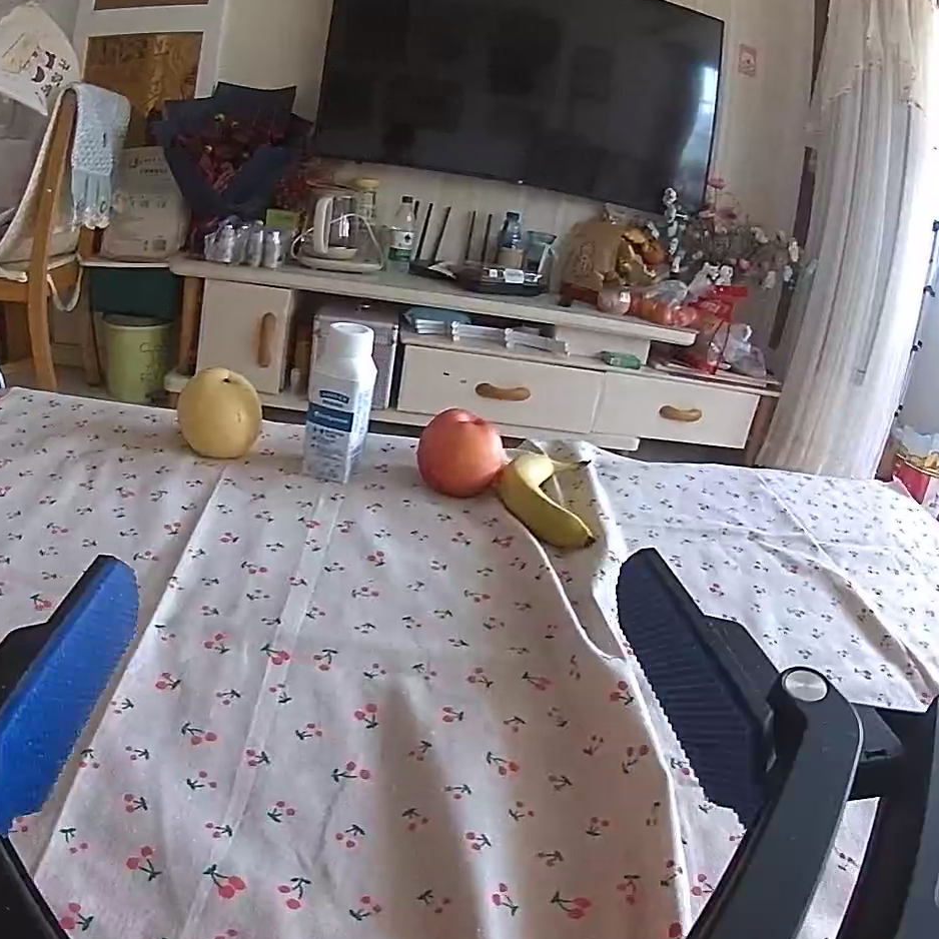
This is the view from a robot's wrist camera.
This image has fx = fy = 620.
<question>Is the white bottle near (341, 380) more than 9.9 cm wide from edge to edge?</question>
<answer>no</answer>
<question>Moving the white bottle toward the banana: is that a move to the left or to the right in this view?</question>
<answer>right</answer>
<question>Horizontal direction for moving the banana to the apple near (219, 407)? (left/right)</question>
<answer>left</answer>
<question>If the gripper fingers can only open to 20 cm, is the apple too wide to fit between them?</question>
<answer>no</answer>
